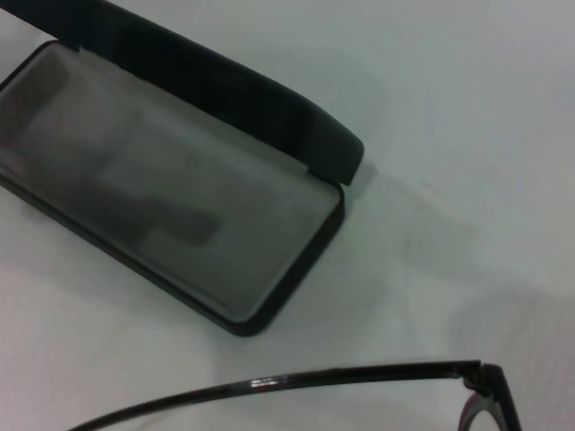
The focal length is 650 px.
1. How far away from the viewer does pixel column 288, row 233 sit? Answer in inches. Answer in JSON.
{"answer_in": 9.1}
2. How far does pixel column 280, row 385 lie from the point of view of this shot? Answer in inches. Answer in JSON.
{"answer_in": 8.2}
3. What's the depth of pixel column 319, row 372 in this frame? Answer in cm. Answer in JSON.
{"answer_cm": 21.0}
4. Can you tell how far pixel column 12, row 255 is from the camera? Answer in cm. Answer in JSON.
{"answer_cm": 24.5}
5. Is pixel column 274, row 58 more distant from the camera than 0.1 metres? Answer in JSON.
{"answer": true}
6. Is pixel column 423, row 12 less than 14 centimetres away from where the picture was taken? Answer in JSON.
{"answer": false}
